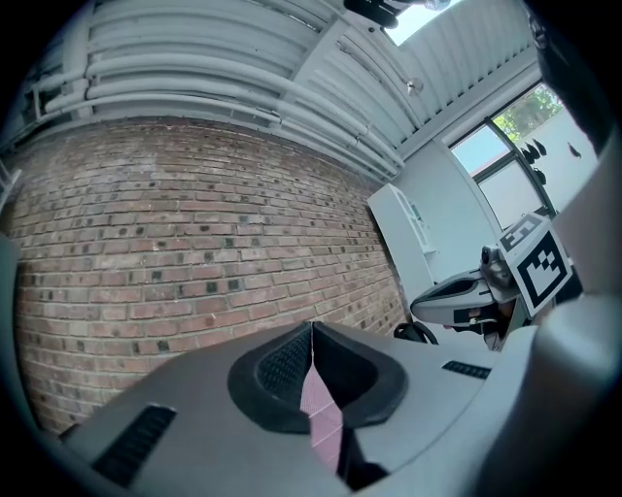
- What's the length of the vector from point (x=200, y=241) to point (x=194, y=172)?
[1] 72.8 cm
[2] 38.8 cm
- [2]
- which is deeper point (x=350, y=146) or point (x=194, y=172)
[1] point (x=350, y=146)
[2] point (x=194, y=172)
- [1]
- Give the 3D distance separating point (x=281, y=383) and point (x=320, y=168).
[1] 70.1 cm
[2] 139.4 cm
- [2]
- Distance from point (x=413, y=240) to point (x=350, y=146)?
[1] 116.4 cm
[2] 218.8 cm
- [1]
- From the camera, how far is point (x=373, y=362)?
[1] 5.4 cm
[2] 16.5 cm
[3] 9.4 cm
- [1]
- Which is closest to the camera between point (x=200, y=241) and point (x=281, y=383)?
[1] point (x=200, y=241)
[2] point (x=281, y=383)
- [2]
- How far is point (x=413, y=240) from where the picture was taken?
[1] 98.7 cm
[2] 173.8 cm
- [1]
